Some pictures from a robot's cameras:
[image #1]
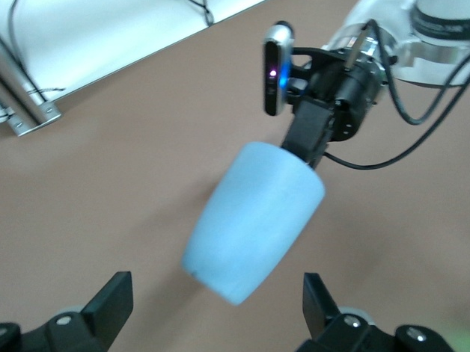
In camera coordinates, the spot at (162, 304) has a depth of 0.51 m.
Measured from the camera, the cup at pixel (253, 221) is 0.20 m away.
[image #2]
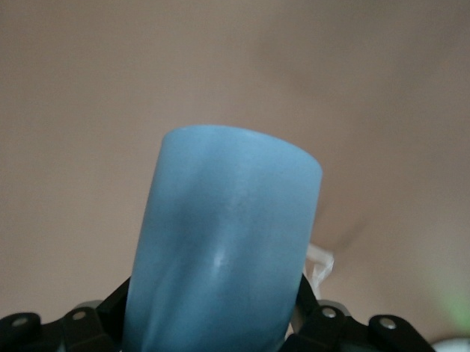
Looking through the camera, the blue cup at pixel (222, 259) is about 0.10 m away.
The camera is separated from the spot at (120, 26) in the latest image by 0.38 m.
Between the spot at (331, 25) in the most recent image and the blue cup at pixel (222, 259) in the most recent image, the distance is 0.35 m.
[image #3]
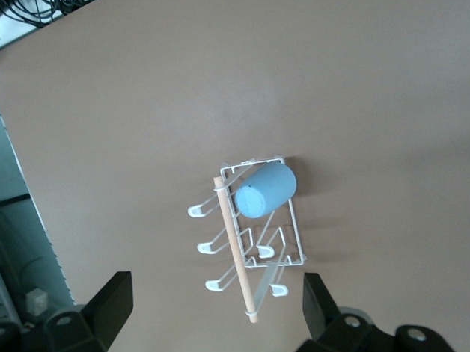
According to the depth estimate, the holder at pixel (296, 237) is 0.59 m from the camera.
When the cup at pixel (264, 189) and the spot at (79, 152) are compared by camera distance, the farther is the spot at (79, 152).
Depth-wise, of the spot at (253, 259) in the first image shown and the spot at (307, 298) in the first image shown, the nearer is the spot at (307, 298) in the first image shown.
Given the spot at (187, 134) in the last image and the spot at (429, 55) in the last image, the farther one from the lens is the spot at (187, 134) in the last image.
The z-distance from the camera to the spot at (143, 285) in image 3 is 0.78 m.
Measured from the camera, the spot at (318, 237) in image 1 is 0.61 m away.
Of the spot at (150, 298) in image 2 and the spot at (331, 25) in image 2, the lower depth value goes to the spot at (150, 298) in image 2.
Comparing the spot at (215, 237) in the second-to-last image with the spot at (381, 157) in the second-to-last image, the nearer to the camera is the spot at (215, 237) in the second-to-last image.
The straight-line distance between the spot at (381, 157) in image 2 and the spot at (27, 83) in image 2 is 0.53 m.
